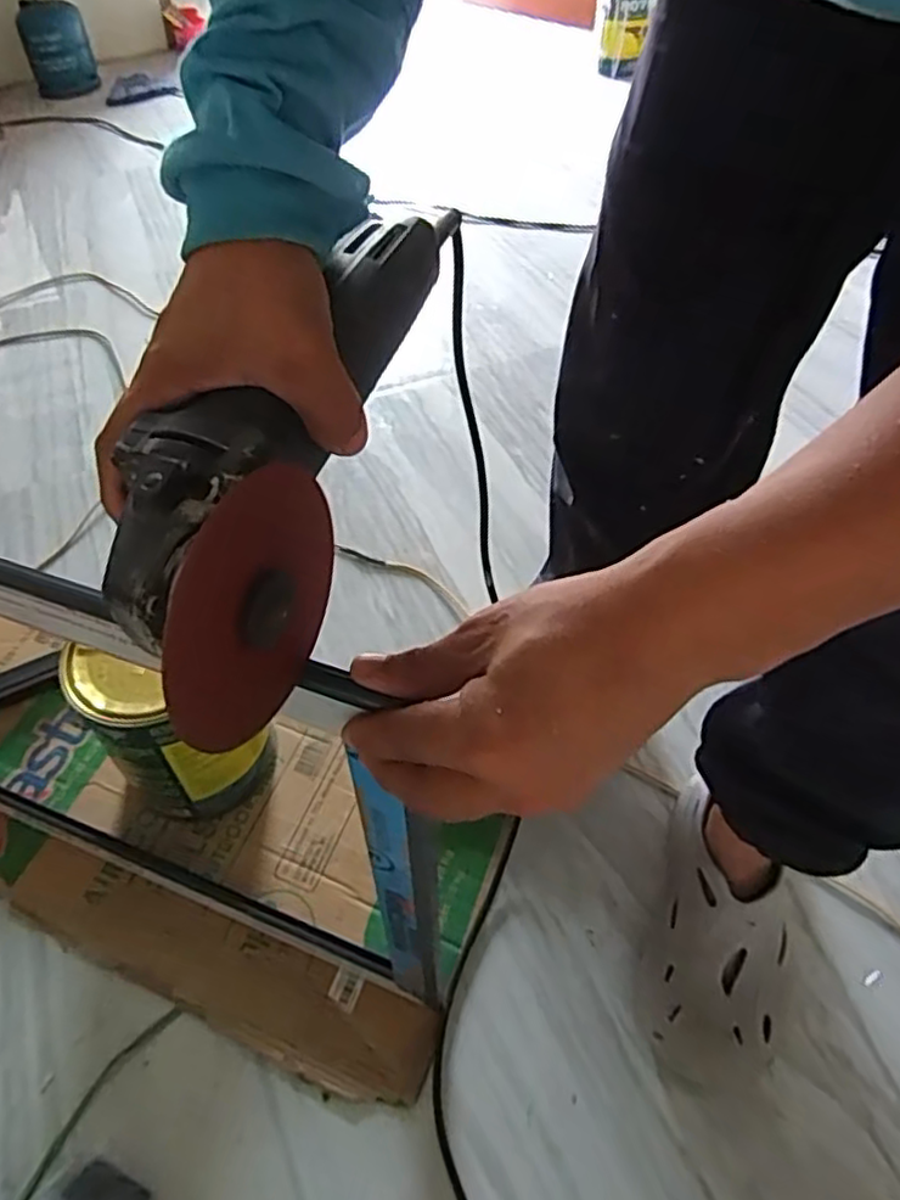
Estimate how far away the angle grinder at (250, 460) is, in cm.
32.4
